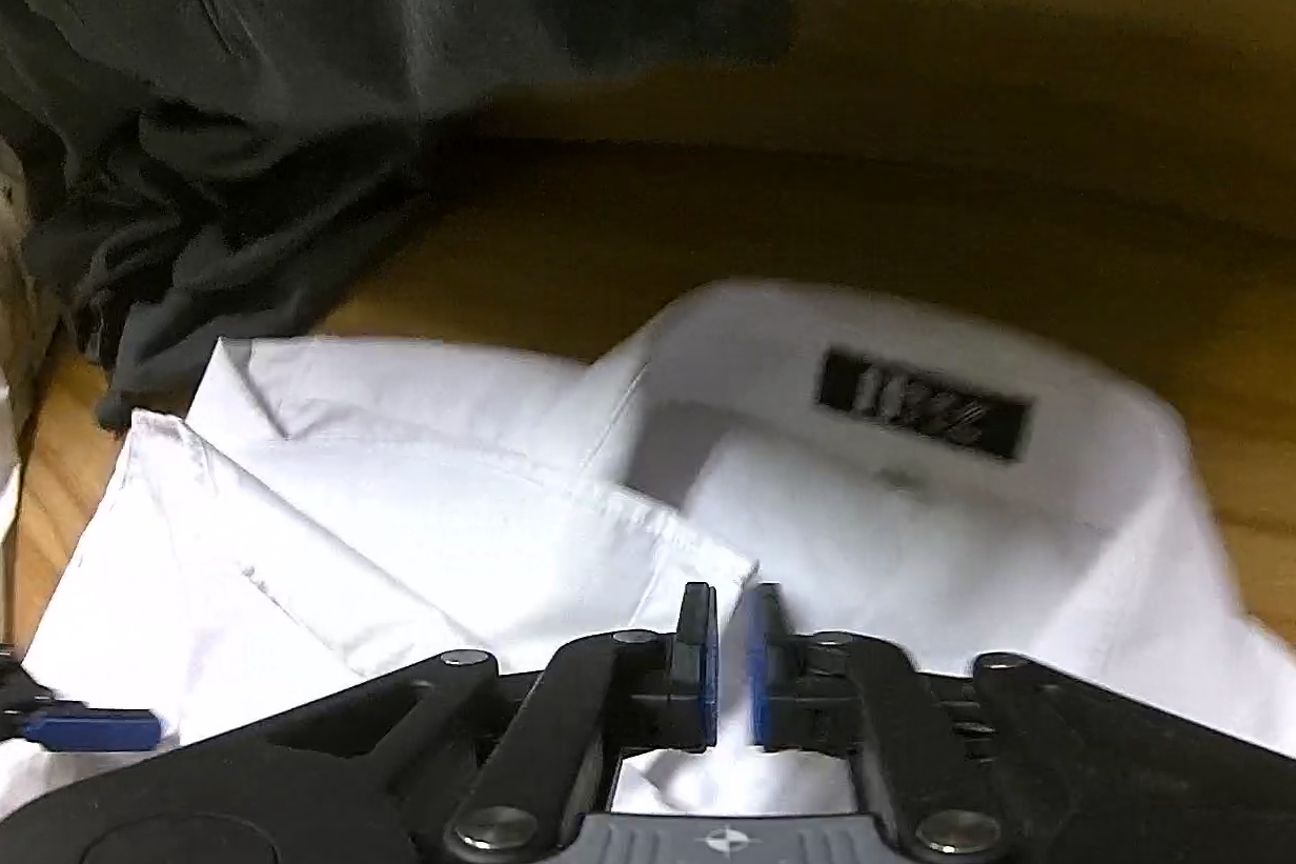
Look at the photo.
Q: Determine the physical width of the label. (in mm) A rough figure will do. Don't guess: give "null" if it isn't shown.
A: 16
